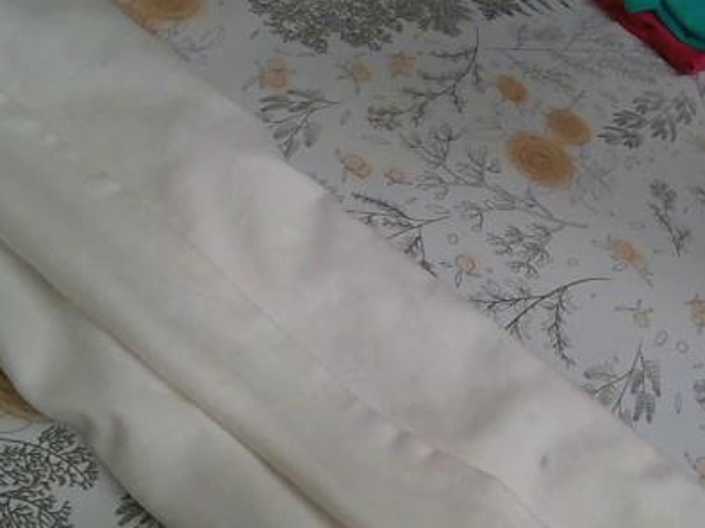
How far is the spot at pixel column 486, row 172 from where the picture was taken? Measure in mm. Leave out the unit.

348

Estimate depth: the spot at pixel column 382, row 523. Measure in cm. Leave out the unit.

21.0

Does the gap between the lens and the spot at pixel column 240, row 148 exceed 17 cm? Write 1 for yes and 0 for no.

1

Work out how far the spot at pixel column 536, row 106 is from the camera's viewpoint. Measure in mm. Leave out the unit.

397

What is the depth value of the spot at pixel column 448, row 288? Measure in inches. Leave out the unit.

11.0

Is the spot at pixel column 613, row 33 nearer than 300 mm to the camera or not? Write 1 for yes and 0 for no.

0

